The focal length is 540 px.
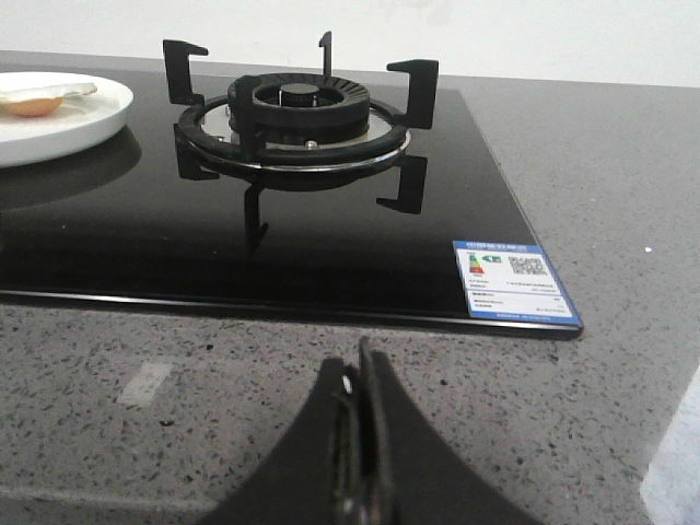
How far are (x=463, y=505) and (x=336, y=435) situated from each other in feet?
0.08

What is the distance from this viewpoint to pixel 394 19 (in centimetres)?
65.4

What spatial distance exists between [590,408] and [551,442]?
25 millimetres

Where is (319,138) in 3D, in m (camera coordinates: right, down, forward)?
(-0.019, -0.079, 0.383)

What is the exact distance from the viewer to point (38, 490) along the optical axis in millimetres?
158

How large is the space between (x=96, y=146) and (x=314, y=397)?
35.1 cm

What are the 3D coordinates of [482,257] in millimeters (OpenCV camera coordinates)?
(68, 4, 270)

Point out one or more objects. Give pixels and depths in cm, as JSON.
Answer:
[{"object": "egg", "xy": [38, 101], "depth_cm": 43.1}, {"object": "plate", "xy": [93, 121], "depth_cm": 36.8}, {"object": "blue label", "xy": [513, 280], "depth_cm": 25.3}]

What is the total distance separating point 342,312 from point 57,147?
24.3cm

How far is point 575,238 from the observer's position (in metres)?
0.31

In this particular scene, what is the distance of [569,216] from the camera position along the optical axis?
334 millimetres

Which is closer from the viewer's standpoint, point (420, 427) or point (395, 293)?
point (420, 427)

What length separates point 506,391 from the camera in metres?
0.20

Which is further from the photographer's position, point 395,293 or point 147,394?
point 395,293

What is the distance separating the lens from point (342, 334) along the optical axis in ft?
0.73

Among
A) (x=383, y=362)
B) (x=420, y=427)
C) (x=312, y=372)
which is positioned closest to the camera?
(x=420, y=427)

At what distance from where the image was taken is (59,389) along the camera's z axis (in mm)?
191

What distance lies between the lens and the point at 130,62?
64.6 cm
